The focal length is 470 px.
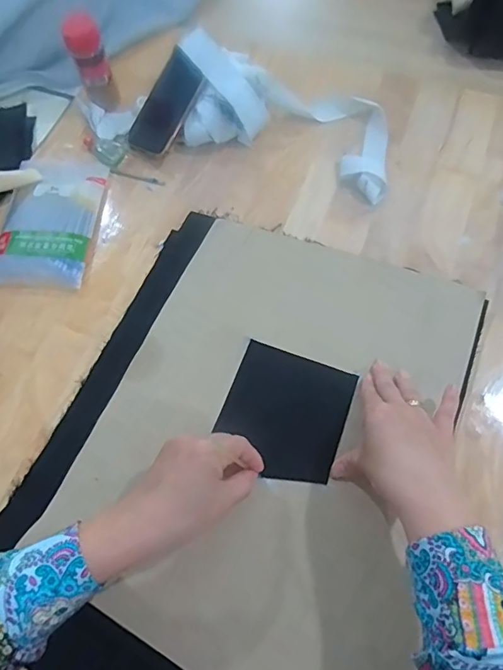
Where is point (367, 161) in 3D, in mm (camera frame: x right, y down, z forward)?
(139, -207, 566)

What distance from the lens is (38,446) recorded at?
46.8 cm

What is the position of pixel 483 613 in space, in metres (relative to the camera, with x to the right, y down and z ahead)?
(0.138, 0.165, 0.281)

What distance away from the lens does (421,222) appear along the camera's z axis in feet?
1.787

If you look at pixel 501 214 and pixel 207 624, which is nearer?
pixel 207 624

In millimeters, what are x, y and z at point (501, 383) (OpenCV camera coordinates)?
(247, 48, 469)

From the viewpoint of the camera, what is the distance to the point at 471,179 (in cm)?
56.7

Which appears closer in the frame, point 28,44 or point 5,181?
point 5,181

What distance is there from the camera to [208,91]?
57.1 centimetres

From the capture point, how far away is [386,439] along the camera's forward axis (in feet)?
1.196

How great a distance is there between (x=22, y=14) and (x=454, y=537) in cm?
77.7

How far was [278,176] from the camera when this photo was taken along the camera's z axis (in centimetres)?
58.3

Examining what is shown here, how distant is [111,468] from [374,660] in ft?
0.900

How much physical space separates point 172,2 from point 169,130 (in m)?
0.266

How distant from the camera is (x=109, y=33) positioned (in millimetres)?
677

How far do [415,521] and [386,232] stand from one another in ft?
1.091

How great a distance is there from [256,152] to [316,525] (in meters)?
0.438

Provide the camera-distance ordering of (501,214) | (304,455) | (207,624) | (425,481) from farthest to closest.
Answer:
(501,214), (304,455), (207,624), (425,481)

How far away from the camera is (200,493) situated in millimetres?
351

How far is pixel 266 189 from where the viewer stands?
0.577m

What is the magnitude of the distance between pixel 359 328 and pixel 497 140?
318 millimetres

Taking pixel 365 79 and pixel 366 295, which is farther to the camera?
pixel 365 79

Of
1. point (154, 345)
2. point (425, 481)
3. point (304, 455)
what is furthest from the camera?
point (154, 345)
